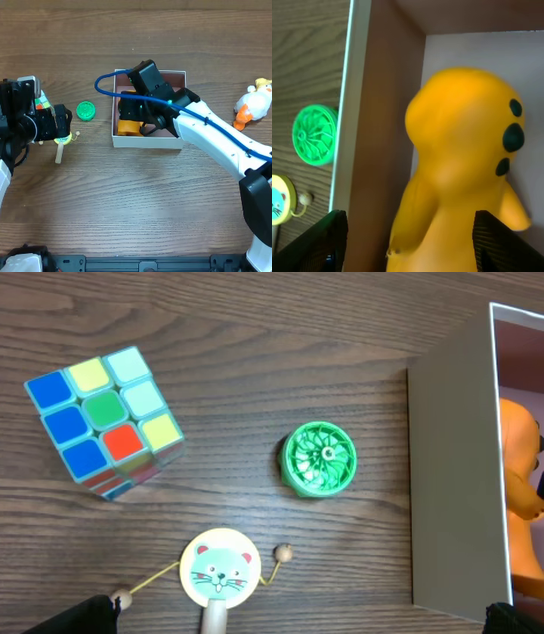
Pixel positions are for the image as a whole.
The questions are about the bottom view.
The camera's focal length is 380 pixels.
### check: width of the green disc at <320, 459> < 1 in?
a. Yes b. No
b. No

### From the camera, how far is the cat-face rattle at <221, 573>?
a. 9.3 in b. 5.9 in
a. 9.3 in

### Which is more close to camera, the green disc at <320, 459> or the colour cube at <107, 421>?
a. the colour cube b. the green disc
a. the colour cube

### Judging from the image, how far is the colour cube at <107, 421> from the green disc at <320, 459>?
a. 2.4 in b. 5.1 in c. 3.5 in
b. 5.1 in

